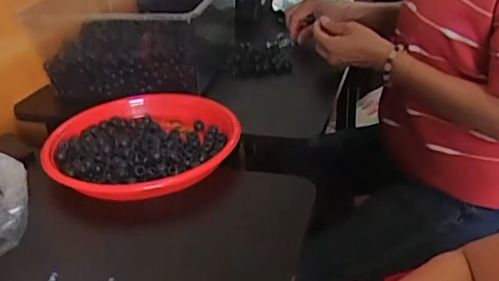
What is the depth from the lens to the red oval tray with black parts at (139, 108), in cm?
65.0
